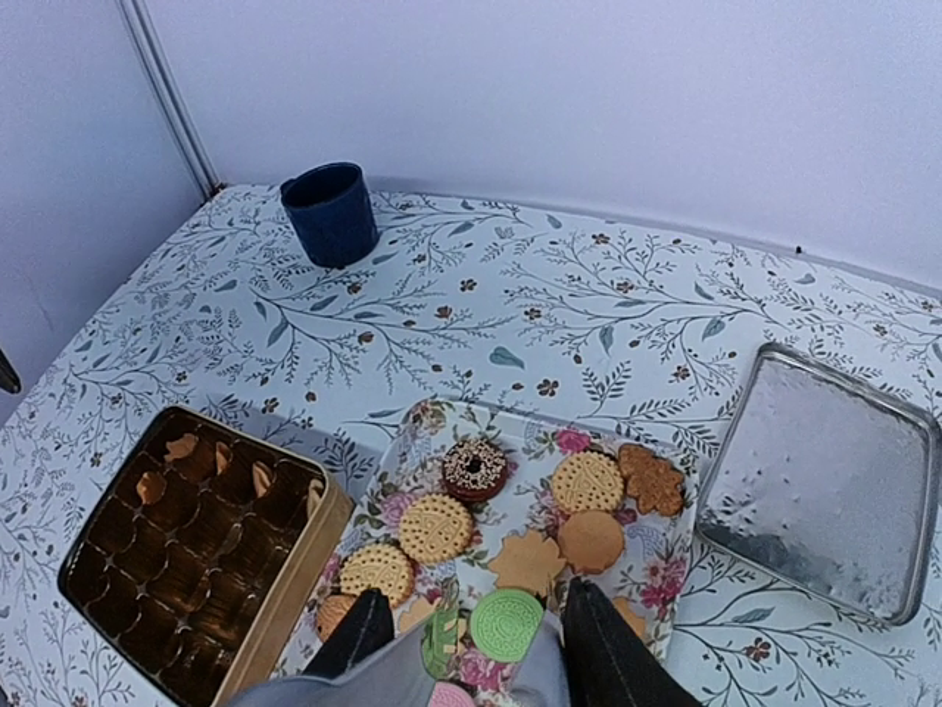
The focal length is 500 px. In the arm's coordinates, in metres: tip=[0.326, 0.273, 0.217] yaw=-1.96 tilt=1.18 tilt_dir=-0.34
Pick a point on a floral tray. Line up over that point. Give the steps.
Floral tray: at (649, 573)
Where the gripper would land: (528, 681)
Error right in the picture ≈ 0.079 m
Error up in the picture ≈ 0.057 m
Picture right, in the arm's axes = (cos(yaw), sin(yaw)) = (cos(-1.96), sin(-1.96)) = (-0.379, -0.925)
Picture up, in the arm's axes = (-sin(yaw), cos(yaw)) = (0.925, -0.379)
Move = error right × picture right + error up × picture up = 0.079 × (-0.379, -0.925) + 0.057 × (0.925, -0.379) = (0.023, -0.095) m
New position = tip + move = (0.326, 0.273) + (0.023, -0.095) = (0.349, 0.178) m
Length of the move = √(0.023² + (-0.095)²) = 0.098 m
Lined up to begin with (within 0.02 m)? 0.098 ≥ 0.02, so no
